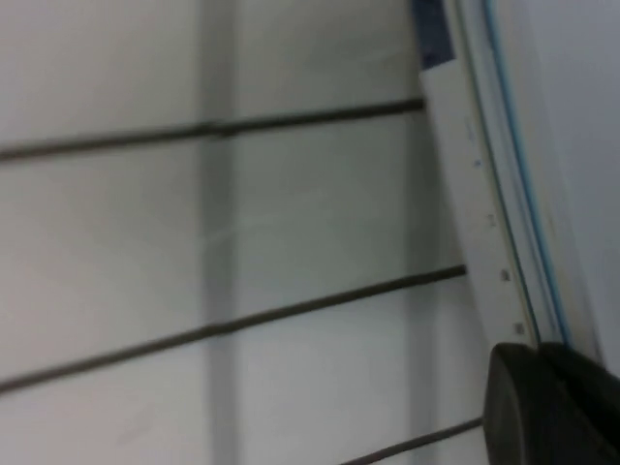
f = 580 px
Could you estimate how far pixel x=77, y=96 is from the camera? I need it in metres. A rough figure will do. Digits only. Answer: 0.14
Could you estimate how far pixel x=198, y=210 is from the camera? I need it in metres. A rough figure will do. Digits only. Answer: 0.15
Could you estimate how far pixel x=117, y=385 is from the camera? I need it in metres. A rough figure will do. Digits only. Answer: 0.15
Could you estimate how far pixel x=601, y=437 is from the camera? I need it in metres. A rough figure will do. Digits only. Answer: 0.08
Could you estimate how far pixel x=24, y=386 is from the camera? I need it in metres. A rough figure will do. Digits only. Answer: 0.15
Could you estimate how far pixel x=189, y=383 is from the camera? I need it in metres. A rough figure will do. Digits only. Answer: 0.16
